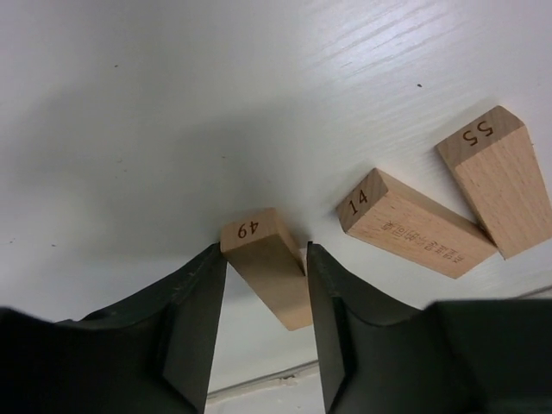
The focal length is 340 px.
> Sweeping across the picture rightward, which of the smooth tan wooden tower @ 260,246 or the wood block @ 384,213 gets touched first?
the smooth tan wooden tower
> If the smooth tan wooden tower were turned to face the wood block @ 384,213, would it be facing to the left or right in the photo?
right
